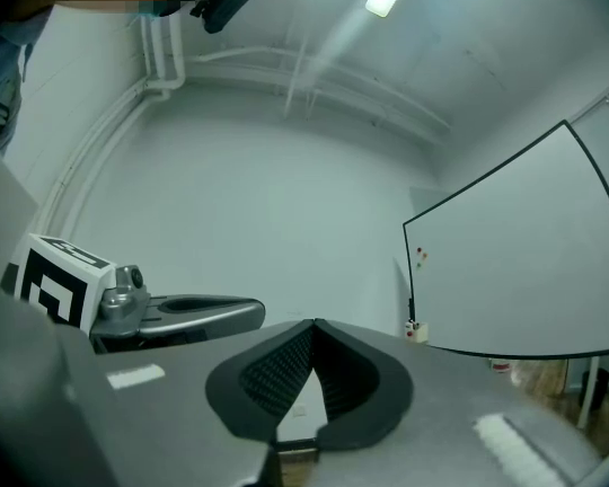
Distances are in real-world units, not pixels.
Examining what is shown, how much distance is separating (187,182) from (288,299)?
3.881 ft

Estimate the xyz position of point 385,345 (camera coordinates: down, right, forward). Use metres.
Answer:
(0.049, 0.037, 0.068)

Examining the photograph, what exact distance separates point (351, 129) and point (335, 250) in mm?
1604

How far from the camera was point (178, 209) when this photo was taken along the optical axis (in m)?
1.11

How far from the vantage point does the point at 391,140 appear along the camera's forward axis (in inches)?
77.14

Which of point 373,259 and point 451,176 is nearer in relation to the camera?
point 373,259

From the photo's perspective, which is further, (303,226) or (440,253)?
(303,226)

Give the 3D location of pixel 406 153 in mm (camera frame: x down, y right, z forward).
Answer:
(-1251, 1393, 1940)

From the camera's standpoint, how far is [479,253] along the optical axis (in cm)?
58.7

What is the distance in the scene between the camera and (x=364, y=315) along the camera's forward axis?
1.18 meters

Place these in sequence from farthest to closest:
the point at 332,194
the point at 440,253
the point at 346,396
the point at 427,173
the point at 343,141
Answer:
the point at 427,173, the point at 343,141, the point at 332,194, the point at 440,253, the point at 346,396

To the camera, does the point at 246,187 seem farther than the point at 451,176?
No

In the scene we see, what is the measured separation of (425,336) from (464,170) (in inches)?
83.21

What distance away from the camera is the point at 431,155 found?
2.04 metres

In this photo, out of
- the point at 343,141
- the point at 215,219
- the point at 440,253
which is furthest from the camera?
the point at 343,141

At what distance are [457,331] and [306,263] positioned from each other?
103.4cm

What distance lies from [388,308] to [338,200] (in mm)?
1002

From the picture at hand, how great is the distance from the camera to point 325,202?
54.92 inches

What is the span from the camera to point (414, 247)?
3.456ft

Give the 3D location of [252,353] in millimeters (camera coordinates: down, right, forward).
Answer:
(47, -23, 65)

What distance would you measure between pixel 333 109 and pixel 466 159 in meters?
1.88

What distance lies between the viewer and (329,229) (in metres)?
1.33

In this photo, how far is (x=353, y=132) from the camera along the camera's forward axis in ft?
5.91
